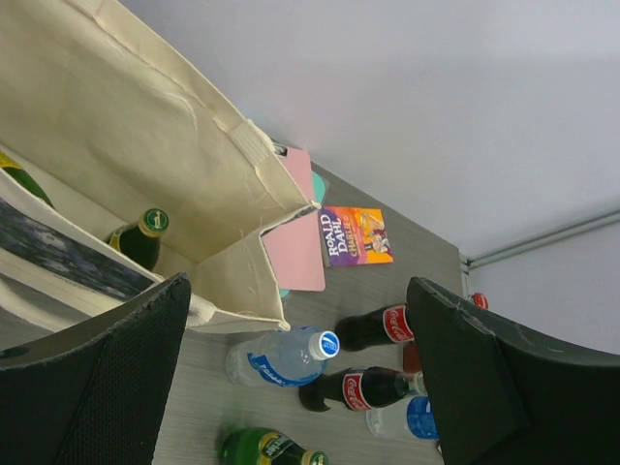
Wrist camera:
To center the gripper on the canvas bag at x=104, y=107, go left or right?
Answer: Left.
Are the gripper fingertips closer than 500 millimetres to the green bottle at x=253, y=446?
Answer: Yes.
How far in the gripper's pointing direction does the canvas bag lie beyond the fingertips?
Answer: ~270 millimetres.
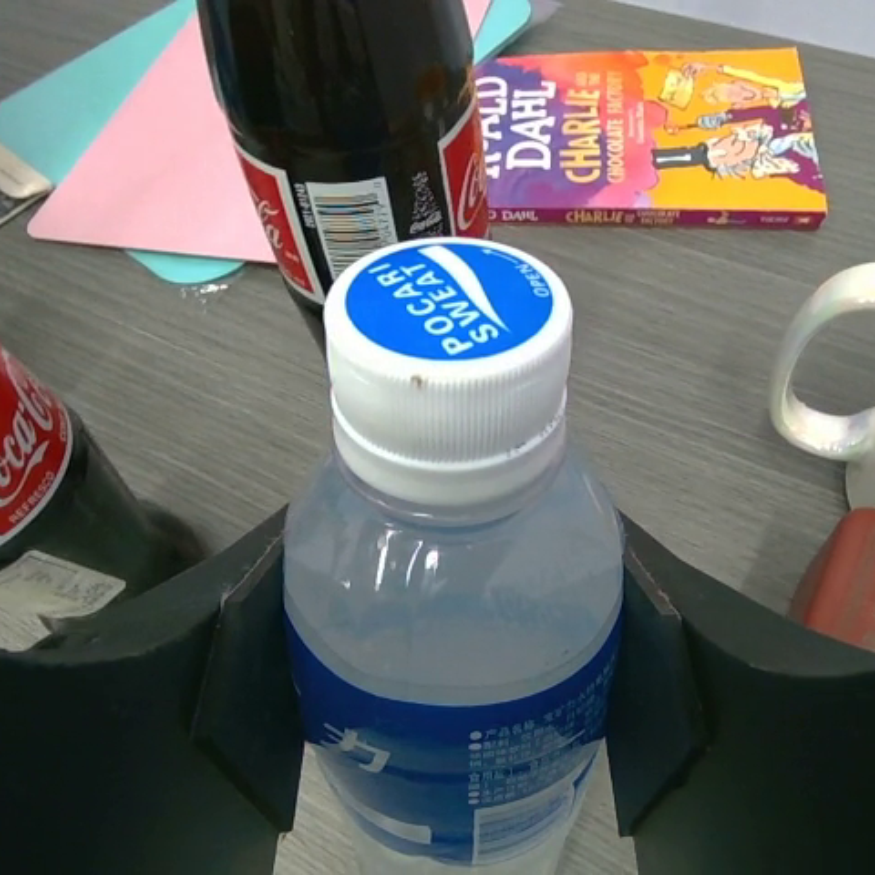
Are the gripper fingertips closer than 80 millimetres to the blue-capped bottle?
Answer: Yes.
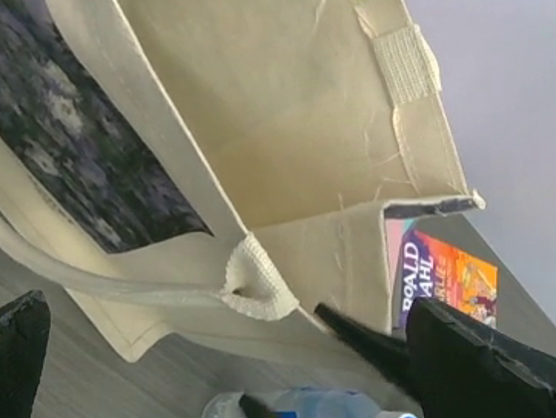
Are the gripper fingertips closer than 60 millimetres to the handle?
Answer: No.
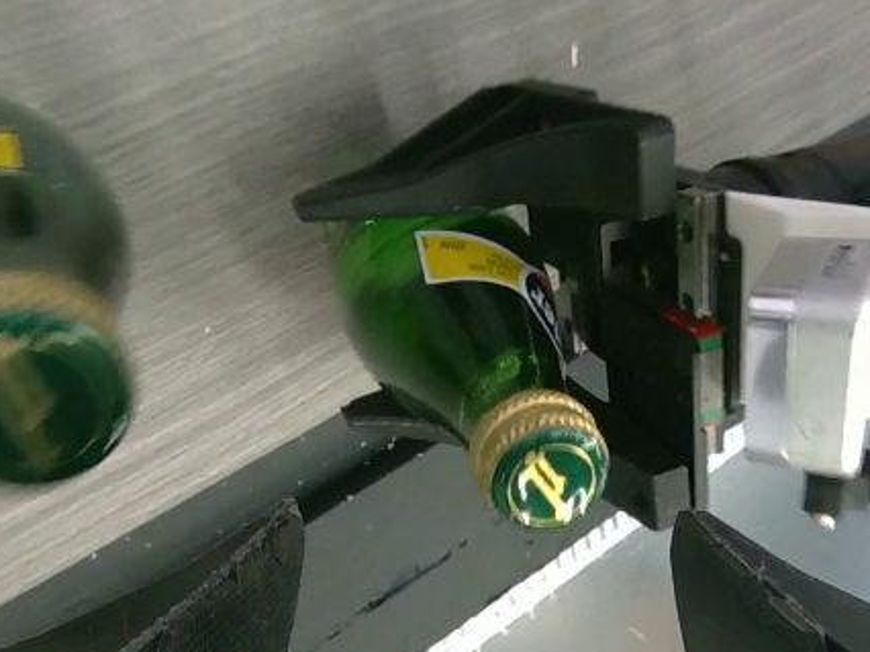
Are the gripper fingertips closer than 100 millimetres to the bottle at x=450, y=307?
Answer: Yes.
